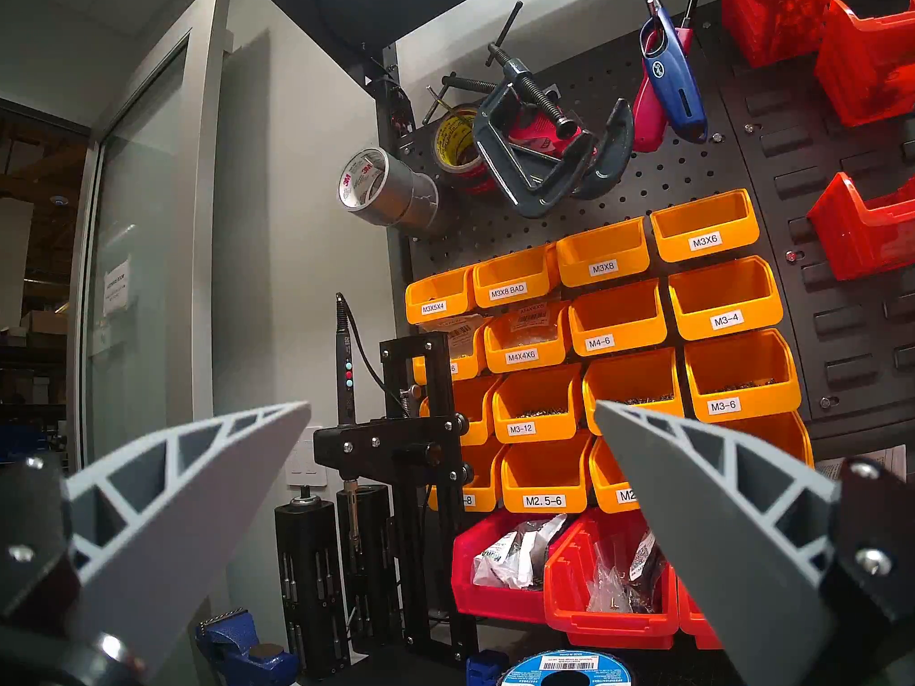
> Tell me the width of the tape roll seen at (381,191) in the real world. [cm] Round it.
Maybe 8 cm.
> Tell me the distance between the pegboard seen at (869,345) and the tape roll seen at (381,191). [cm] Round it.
Best guess: 54 cm.
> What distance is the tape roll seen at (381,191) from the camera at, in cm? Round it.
The depth is 51 cm.
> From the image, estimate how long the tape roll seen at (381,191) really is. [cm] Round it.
Roughly 16 cm.
